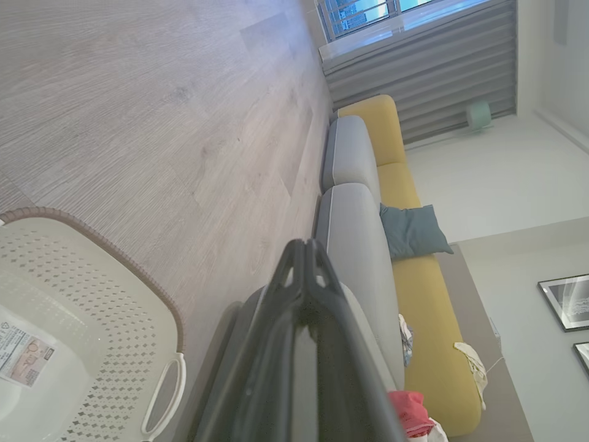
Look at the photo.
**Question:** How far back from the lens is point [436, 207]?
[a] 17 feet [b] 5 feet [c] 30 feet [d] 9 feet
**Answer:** d

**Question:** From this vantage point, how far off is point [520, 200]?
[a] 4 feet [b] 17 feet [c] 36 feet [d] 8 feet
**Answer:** d

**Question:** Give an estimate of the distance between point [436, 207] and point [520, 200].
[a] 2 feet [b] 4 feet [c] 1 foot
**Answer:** a

